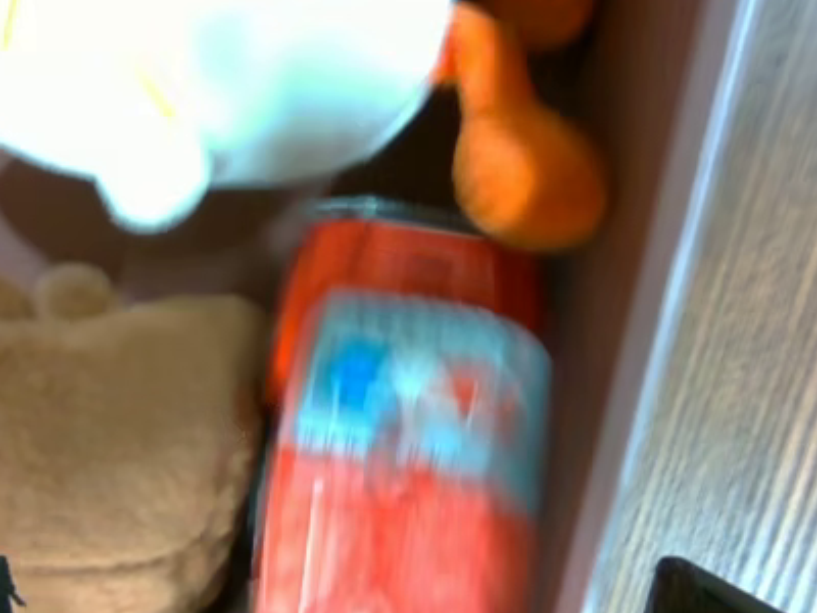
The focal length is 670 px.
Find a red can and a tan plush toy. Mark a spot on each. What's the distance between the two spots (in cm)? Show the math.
Red can: at (405, 466), depth: about 12.0 cm
Tan plush toy: at (13, 446), depth: about 12.7 cm
Offset in the image plane: about 7.5 cm
Depth offset = 12.7 - 12.0 = 0.7 cm
Total distance = sqrt(offset in the image plane^2 + depth offset^2) = sqrt(7.5^2 + 0.7^2) = 7.5 cm
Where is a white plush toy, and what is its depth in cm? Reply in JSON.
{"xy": [178, 68], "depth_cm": 12.5}
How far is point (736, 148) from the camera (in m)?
0.176
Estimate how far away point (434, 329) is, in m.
0.124
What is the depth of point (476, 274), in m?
0.132
